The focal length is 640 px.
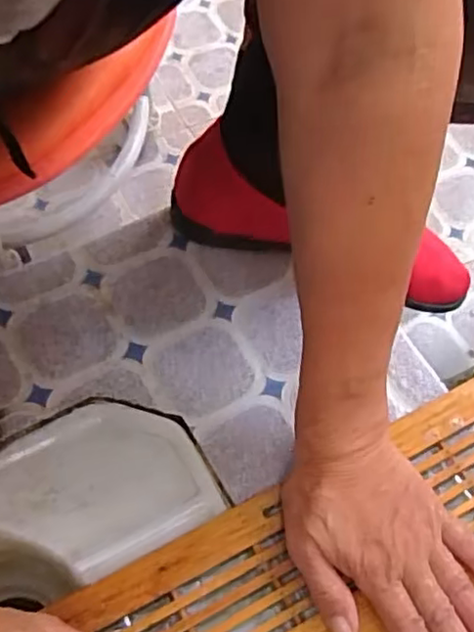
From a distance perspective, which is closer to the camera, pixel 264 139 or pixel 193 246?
pixel 264 139

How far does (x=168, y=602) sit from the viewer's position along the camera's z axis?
373 millimetres

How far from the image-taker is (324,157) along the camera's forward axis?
1.038 feet

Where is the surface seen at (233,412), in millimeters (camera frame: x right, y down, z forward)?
(-3, 72, 453)

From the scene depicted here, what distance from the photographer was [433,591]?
35.2 cm

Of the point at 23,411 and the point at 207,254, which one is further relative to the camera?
the point at 207,254

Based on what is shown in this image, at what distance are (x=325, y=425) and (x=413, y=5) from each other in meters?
0.212

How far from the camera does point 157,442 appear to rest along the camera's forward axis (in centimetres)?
44.1

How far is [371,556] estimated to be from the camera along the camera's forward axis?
35.4 cm

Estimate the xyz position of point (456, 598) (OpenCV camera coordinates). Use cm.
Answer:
(12.9, 16.7, 35.4)

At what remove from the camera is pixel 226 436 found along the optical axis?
443 millimetres

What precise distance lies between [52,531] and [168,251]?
0.236 m

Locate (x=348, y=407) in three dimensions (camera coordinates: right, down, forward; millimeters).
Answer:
(65, 56, 370)

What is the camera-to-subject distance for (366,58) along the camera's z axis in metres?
0.286

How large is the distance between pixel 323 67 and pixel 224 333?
233 mm

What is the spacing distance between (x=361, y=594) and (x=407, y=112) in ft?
0.866

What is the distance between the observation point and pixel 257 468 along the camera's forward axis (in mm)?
431

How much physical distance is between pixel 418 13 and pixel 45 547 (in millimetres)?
357

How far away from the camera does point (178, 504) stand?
41.7cm

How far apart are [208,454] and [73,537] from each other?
0.104m
